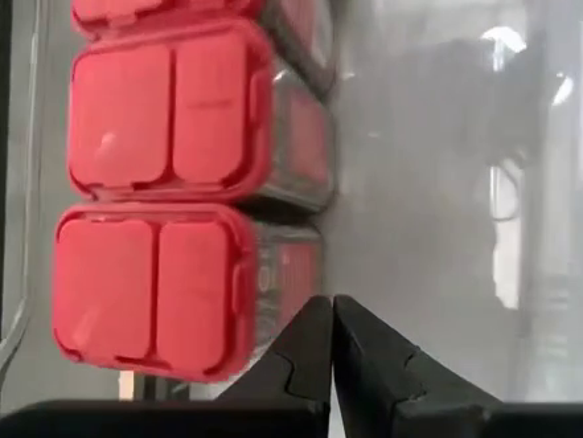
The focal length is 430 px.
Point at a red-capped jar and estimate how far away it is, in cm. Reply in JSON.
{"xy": [296, 20], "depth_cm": 13.6}
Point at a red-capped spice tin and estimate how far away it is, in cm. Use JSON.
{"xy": [188, 279], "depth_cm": 11.0}
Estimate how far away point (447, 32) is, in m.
0.173
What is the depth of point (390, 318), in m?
0.179
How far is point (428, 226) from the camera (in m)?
0.174
